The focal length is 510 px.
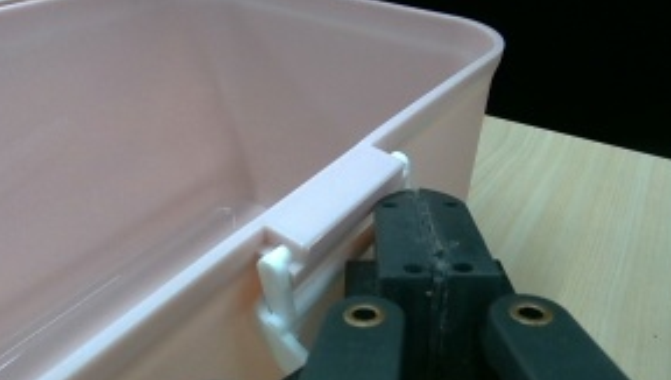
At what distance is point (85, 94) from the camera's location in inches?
8.43

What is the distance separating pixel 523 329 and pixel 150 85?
0.213 metres

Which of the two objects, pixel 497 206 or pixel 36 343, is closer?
pixel 36 343

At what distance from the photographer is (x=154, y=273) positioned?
0.815 feet

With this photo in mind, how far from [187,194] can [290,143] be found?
6.4 cm

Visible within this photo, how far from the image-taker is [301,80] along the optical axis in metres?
0.225

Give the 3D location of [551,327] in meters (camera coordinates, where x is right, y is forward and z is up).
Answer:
(0.028, 0.062, -0.018)

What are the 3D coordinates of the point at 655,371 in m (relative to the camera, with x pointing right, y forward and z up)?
(0.133, 0.198, -0.076)

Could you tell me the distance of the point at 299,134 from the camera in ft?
0.796

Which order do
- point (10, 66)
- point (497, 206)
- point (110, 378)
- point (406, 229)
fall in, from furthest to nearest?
point (497, 206)
point (10, 66)
point (406, 229)
point (110, 378)

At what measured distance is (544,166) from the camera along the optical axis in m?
0.323

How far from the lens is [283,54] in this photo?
225 millimetres

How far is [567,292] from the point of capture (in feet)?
0.770

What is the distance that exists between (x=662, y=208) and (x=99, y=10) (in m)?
0.310

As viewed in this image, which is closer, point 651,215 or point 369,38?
point 369,38

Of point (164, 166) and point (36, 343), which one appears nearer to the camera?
point (36, 343)

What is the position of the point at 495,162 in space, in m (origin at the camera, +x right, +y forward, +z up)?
(0.106, 0.329, 0.019)

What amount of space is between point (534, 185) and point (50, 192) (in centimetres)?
25.8

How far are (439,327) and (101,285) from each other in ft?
0.677

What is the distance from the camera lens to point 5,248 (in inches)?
8.12

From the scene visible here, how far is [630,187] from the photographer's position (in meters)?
0.303

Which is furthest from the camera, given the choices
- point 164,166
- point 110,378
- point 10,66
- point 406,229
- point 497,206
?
point 497,206
